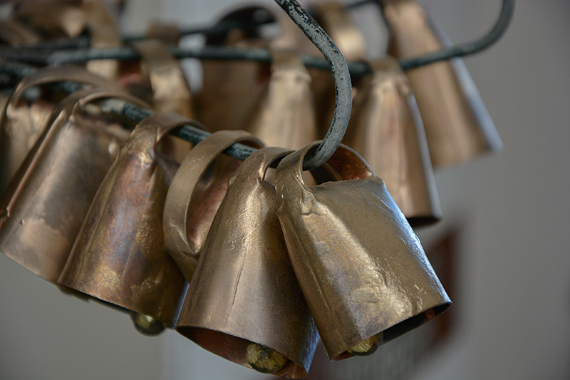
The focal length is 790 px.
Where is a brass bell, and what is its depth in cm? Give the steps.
Position in the image: (249, 282)
Edge pixels: (244, 160), (257, 370)
Span in pixels = √((257 − 244)² + (370 − 160)²) = 210 px
Actual span ≈ 7.8 cm
Distance from the camera = focal length × actual span ÷ span in pixels = 790 × 7.8 ÷ 210 = 29.3 cm
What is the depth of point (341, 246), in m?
0.277
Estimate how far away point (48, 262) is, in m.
0.345
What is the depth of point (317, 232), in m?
0.279
